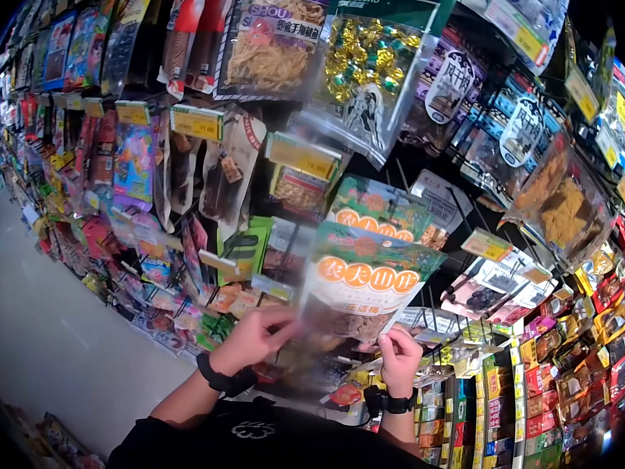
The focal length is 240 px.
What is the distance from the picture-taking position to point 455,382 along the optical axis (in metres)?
1.000

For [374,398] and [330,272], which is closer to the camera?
[330,272]

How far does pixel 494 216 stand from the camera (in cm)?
40.7

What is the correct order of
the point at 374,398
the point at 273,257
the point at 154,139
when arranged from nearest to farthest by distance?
the point at 374,398 → the point at 154,139 → the point at 273,257

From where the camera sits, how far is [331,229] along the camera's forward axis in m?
0.254

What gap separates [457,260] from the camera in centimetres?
65.9

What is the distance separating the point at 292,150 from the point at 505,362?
4.250 ft

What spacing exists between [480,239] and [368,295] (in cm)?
18.1

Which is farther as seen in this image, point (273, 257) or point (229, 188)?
point (273, 257)

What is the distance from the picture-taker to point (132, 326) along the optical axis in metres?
1.203

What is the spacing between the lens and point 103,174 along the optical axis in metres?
0.446

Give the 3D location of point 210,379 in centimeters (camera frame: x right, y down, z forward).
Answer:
(-16.1, 23.1, 30.6)

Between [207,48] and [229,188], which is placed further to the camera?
[229,188]

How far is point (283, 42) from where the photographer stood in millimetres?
265

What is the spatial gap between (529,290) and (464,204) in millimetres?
301

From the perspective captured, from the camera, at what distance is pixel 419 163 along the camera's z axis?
468 mm

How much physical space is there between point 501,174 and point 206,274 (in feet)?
2.344

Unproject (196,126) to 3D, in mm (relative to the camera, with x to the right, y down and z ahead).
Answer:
(-152, -140, 265)

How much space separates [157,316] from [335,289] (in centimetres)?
131.0

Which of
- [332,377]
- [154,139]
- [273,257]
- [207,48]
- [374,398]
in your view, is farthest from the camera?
[332,377]

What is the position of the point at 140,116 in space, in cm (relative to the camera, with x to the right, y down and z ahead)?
(-27.2, -18.4, 27.2)

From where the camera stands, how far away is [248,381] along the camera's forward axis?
1.186 ft

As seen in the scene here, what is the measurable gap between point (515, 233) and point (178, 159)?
79.9cm
